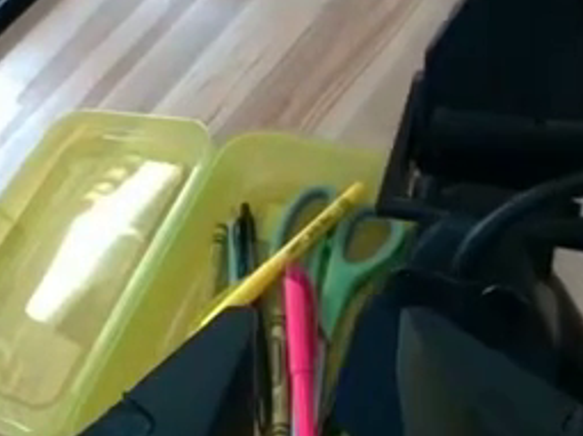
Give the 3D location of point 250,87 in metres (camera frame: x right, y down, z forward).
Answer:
(-0.030, -0.094, 0.534)

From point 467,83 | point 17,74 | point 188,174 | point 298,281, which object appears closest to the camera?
point 467,83

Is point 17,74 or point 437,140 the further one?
point 17,74

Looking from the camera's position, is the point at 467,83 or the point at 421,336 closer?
the point at 421,336

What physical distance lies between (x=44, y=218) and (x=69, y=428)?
0.520 ft

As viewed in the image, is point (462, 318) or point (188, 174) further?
point (188, 174)

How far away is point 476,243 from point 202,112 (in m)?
0.354

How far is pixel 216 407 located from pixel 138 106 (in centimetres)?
49.5

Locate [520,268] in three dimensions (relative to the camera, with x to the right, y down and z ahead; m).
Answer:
(0.067, 0.015, 0.220)

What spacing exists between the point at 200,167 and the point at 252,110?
6.9cm

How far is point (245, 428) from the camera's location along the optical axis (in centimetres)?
9.1

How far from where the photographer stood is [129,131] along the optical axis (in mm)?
526

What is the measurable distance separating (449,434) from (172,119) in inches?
17.89

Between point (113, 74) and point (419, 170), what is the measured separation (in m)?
0.358

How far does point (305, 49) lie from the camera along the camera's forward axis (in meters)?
0.548

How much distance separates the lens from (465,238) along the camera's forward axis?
0.674 feet

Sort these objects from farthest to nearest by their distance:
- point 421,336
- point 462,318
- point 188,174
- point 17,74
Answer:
point 17,74, point 188,174, point 462,318, point 421,336

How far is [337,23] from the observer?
557 mm

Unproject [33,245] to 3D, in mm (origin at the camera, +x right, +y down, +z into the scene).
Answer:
(-171, 18, 483)

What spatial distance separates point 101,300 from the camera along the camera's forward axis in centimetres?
44.5

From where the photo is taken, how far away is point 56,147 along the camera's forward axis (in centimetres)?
53.0

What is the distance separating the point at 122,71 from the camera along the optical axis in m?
0.568

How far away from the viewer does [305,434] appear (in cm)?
36.5
